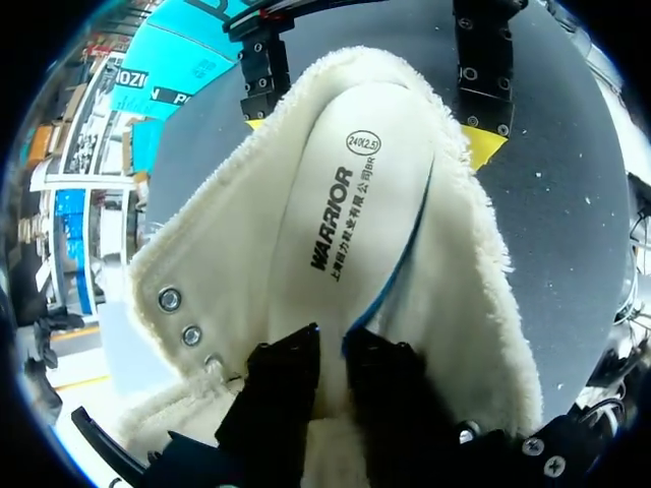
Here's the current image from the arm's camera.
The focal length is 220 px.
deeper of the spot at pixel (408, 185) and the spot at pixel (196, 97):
The spot at pixel (196, 97).
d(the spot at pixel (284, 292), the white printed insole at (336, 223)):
4 centimetres.
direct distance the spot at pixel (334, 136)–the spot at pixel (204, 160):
19 centimetres.
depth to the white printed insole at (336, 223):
9 centimetres.
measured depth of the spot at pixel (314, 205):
9 centimetres.
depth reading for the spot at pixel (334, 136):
9 centimetres.
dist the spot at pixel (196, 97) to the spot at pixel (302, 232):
34 centimetres.
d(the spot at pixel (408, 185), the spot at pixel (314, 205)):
4 centimetres.
